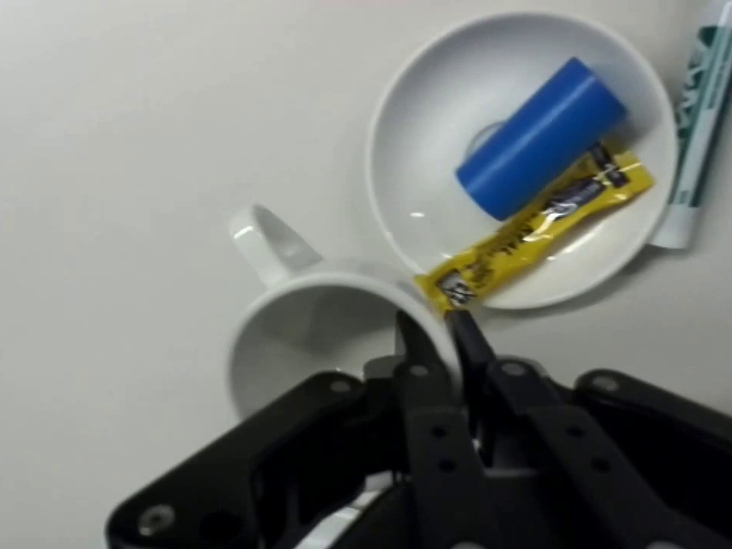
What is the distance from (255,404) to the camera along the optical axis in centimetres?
16.4

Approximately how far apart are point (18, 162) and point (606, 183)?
303 mm

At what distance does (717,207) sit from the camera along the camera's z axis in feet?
0.784

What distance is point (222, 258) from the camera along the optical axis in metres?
0.298

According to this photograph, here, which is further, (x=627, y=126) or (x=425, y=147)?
(x=425, y=147)

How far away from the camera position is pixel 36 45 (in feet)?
0.921

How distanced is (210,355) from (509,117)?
0.678 ft

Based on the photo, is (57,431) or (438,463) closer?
(438,463)

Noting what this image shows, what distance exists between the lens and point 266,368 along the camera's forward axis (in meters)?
0.168

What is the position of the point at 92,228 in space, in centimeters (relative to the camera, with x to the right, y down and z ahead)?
(-15.5, -2.6, 30.9)

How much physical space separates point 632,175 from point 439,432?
173mm

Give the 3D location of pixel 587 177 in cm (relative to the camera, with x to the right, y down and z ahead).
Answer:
(8.9, -3.9, 23.2)

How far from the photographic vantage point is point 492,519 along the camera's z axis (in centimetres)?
7.7

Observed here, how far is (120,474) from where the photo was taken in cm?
36.9

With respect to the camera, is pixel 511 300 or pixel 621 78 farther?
pixel 511 300

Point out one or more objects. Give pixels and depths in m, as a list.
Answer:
- green marker (706,122): 0.216 m
- white saucer (424,136): 0.248 m
- cup (309,335): 0.180 m

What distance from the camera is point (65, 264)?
322 millimetres

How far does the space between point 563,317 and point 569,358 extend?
22mm
